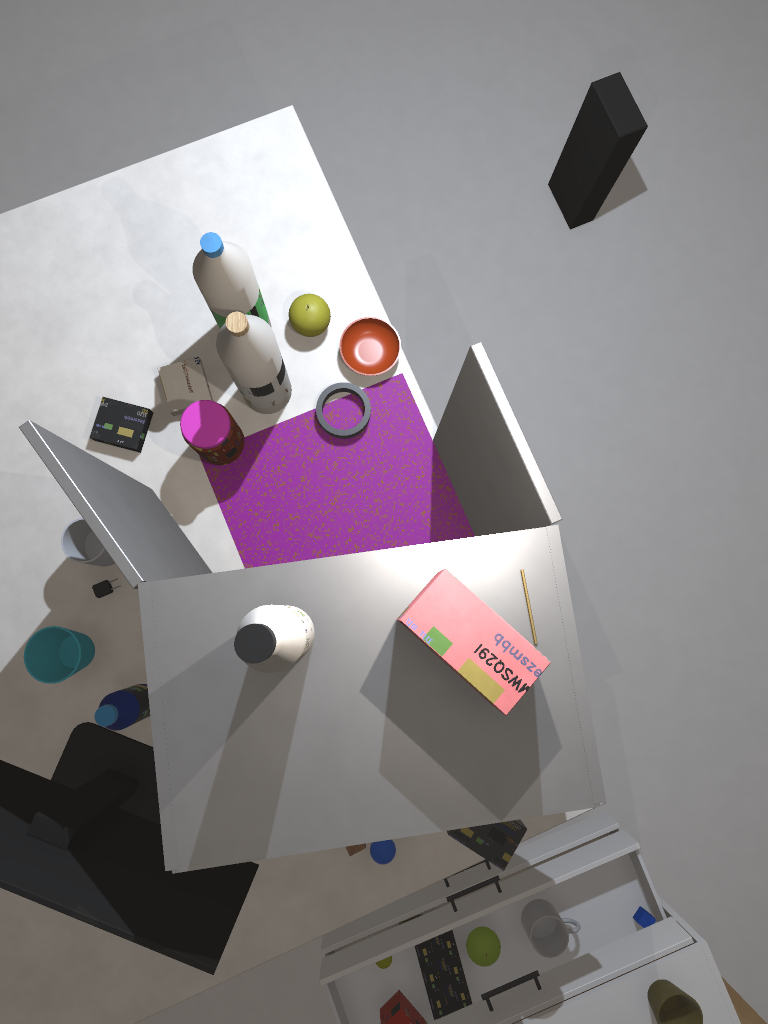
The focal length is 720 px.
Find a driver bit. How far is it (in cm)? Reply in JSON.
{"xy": [528, 606], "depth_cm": 78.4}
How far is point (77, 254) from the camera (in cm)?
132.1
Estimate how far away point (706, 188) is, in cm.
237.0
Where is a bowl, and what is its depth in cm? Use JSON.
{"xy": [370, 346], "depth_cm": 130.7}
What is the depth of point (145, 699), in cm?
115.4
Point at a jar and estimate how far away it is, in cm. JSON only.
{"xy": [212, 432], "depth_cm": 114.5}
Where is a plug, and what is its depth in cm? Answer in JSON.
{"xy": [103, 588], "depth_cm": 122.2}
